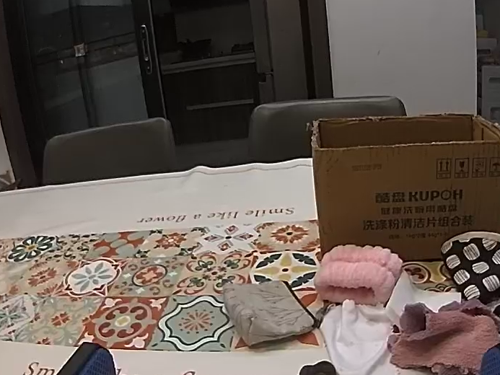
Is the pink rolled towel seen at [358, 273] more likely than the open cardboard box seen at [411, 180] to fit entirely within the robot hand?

Yes

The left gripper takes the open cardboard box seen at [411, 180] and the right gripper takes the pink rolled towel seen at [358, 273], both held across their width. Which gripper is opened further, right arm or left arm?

Left arm

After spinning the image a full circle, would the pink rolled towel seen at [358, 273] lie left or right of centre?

Right

